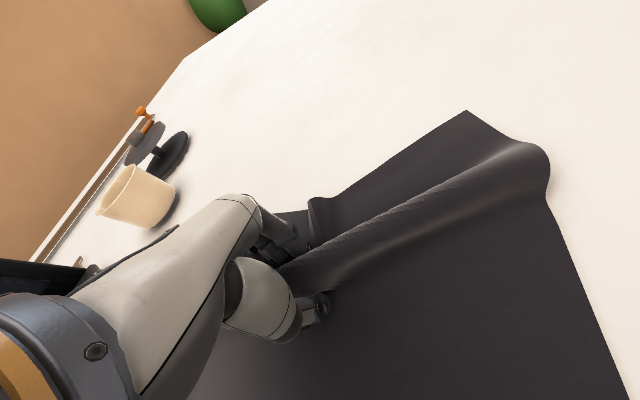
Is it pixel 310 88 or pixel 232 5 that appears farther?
pixel 232 5

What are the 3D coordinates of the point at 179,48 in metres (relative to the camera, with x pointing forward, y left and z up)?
(1.434, 0.882, 0.952)

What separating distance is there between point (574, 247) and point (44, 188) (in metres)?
1.69

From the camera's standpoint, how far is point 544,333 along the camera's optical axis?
0.376 ft

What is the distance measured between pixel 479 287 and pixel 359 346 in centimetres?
8.5

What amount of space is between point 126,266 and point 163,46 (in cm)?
182.7

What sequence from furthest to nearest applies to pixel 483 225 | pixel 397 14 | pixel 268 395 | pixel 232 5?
pixel 232 5 → pixel 397 14 → pixel 268 395 → pixel 483 225

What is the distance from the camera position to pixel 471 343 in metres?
0.13

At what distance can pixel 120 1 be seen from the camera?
1.20 meters

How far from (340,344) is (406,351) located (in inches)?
1.77

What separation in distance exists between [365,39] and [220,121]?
1.091 feet

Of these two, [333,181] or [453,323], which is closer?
[453,323]

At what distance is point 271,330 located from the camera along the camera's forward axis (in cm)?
10.4

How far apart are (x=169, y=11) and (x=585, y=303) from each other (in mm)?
2022

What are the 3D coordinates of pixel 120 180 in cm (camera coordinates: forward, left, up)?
(41.1, 35.9, 3.5)

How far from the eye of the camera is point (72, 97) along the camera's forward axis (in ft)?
3.60

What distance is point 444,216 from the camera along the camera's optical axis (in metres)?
0.14

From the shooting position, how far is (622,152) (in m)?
0.13

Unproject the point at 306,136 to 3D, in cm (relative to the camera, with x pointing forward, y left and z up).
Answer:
(30.3, 1.8, 8.4)

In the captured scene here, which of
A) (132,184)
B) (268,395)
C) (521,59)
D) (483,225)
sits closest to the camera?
(483,225)

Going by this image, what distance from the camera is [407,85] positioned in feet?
0.82

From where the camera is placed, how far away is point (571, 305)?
0.11m

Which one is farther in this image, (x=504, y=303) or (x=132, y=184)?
(x=132, y=184)
